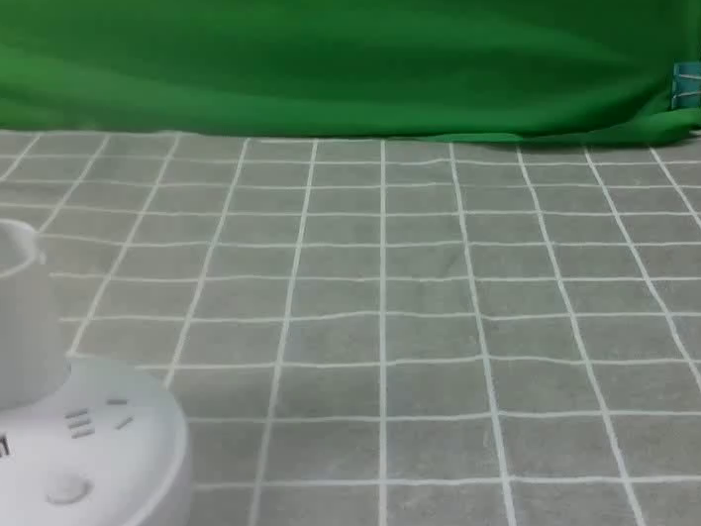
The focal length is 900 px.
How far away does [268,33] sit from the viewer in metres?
0.642

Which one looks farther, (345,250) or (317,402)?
(345,250)

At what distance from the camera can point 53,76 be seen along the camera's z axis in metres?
0.669

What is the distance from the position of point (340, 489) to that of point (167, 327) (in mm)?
144

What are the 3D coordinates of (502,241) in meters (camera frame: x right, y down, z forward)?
(0.087, -0.013, 0.512)

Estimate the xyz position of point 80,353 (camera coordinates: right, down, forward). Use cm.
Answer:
(-12.4, 4.2, 43.1)

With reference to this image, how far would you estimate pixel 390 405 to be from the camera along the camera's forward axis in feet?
1.270

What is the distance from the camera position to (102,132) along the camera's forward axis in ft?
2.184

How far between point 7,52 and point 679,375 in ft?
1.682

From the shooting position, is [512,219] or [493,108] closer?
[512,219]

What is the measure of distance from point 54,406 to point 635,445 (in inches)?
8.97

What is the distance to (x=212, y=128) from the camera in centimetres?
66.2

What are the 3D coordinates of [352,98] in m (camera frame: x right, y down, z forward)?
(0.002, -0.119, 0.660)

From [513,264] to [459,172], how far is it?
123 mm

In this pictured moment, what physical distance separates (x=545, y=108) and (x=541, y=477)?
36.1cm

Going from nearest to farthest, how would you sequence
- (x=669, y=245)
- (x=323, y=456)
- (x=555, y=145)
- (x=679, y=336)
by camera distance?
(x=323, y=456)
(x=679, y=336)
(x=669, y=245)
(x=555, y=145)

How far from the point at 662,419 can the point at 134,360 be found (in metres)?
0.239

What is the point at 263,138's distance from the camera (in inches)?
25.70

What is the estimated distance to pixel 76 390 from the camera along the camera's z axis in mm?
358

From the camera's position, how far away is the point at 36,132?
66.8cm

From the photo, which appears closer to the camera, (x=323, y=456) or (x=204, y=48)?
(x=323, y=456)

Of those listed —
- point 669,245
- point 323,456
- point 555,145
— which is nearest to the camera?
point 323,456

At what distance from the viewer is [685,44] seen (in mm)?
612
